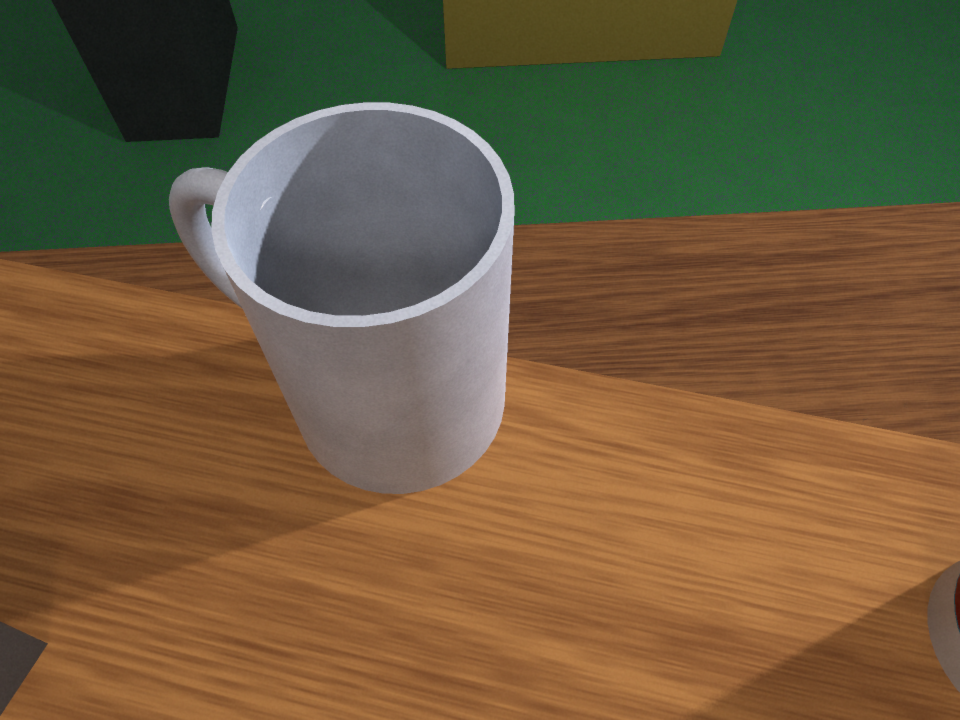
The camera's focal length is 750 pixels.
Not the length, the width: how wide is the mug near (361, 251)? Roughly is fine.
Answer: 3 inches
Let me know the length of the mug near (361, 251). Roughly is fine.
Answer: 5 inches
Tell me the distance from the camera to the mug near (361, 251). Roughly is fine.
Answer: 10 inches
